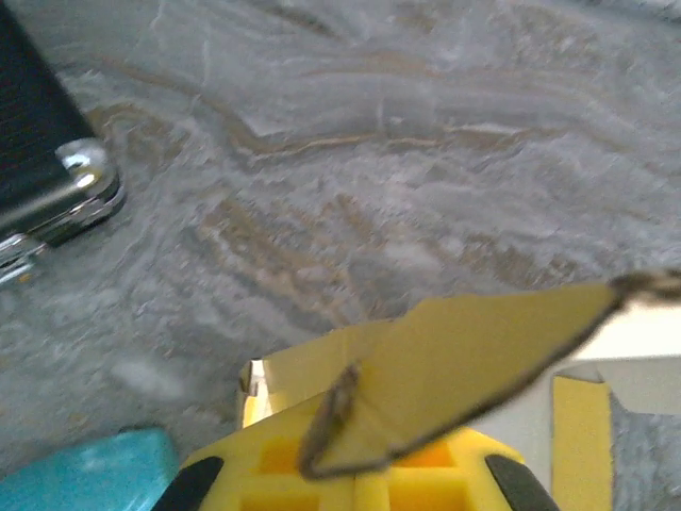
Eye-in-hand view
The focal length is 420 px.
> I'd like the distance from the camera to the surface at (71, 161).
~14.5 cm.
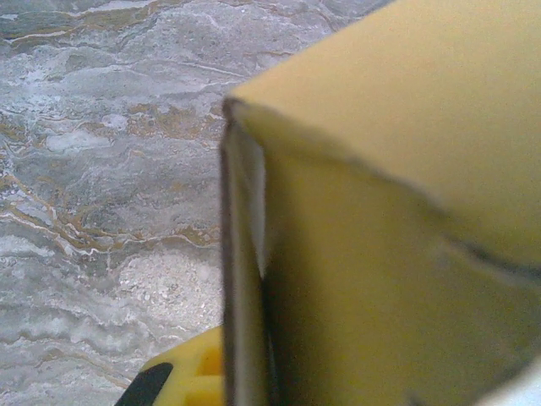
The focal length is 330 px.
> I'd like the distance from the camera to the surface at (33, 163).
~21.6 cm.
